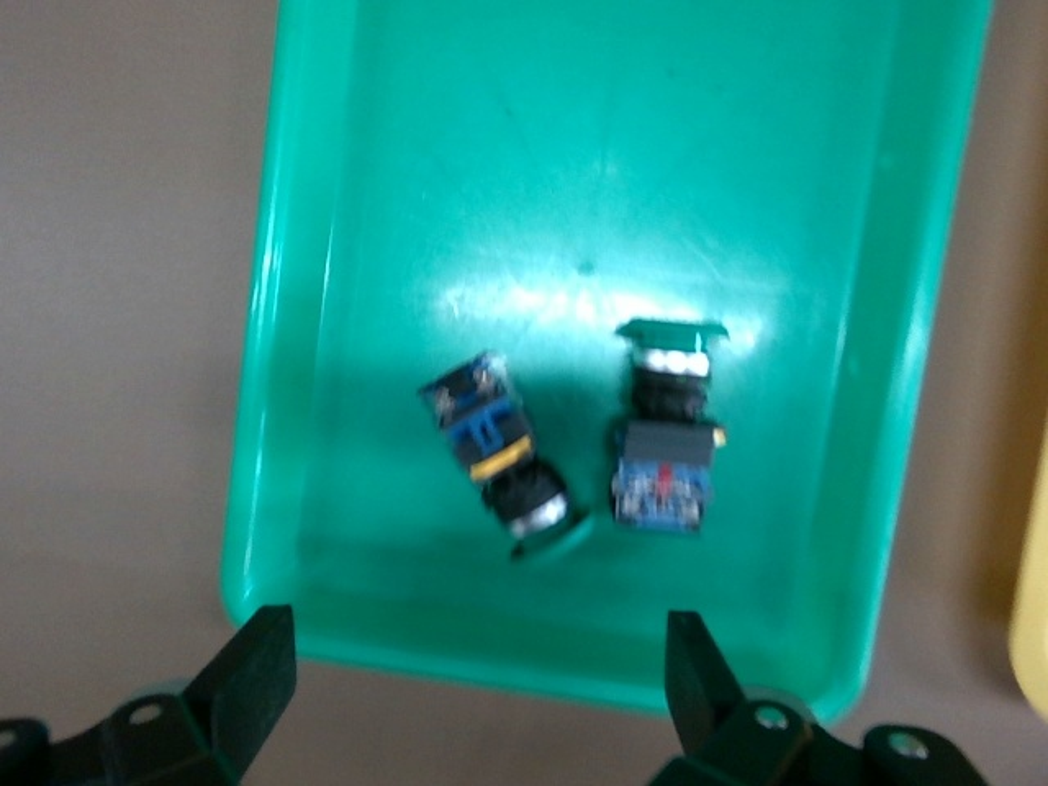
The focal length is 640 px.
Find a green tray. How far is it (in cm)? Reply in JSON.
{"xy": [295, 375], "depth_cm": 25.6}
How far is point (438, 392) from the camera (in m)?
0.229
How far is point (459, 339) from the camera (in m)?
0.261
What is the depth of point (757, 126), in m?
0.249
